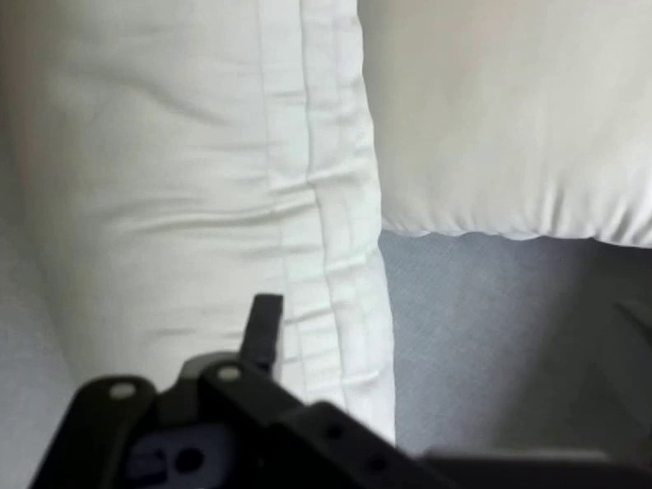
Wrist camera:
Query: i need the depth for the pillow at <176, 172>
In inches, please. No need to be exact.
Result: Roughly 9 in.
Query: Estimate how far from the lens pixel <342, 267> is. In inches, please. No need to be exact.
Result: Approximately 9 in.
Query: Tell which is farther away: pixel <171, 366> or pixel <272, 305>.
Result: The more distant is pixel <171, 366>.
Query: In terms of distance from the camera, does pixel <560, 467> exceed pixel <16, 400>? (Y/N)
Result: N
